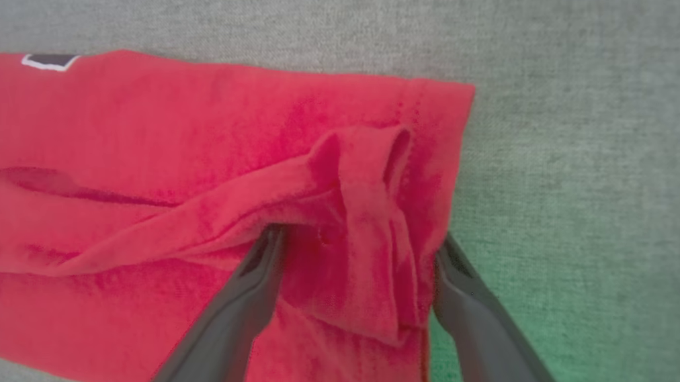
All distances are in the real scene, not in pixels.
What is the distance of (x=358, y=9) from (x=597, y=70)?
7.7 centimetres

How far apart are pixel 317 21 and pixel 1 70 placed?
0.143m

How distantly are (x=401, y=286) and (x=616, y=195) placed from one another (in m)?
0.065

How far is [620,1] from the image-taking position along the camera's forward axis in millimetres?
93

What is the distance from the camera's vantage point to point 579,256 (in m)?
0.092

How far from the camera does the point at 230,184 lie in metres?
0.104

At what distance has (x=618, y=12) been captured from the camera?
0.093 metres

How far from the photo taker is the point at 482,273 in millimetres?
99

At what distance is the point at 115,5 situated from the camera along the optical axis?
0.143 m

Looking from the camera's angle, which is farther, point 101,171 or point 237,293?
point 101,171

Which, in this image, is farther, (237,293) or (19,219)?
(19,219)

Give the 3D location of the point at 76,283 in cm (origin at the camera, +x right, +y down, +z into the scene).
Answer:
(-10.3, 3.6, 13.2)

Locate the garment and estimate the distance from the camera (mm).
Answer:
(119, 135), 124 mm

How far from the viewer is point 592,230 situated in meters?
0.092

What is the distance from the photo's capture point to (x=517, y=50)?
0.328 feet

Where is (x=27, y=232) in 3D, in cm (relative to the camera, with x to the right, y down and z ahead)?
(-12.3, 1.6, 13.1)

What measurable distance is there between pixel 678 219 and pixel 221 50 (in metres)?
0.154
